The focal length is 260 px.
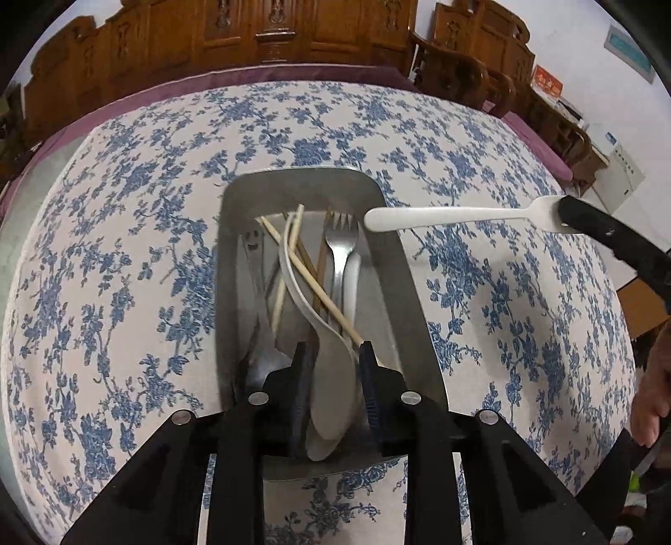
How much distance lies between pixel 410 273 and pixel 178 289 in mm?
182

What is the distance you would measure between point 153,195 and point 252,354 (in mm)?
223

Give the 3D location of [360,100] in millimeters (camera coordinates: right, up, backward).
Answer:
(45, 338, -383)

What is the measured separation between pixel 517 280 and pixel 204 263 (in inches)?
12.87

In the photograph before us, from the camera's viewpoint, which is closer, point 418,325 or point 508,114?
point 418,325

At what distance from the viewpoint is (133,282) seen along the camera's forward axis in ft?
0.60

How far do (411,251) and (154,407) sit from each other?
0.26 meters

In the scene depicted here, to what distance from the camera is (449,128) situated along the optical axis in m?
0.39

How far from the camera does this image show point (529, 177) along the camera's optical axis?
0.38m

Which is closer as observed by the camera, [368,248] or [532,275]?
[368,248]

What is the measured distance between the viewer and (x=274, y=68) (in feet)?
2.28

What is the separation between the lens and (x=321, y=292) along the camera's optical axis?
0.19m

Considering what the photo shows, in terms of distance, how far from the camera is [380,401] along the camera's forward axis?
0.258 feet

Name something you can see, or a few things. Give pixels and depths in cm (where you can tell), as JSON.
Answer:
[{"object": "metal fork", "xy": [342, 247], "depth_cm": 20.9}, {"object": "white plastic spoon", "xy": [336, 398]}, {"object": "metal knife", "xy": [242, 272], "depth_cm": 20.1}, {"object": "white plastic fork", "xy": [440, 218], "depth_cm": 13.2}, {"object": "metal tray", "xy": [294, 176], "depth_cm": 19.7}]

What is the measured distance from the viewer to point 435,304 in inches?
8.48

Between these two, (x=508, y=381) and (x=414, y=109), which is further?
(x=414, y=109)

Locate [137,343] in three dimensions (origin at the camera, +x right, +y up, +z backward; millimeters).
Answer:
(-162, -47, -162)

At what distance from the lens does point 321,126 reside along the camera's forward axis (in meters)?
0.32
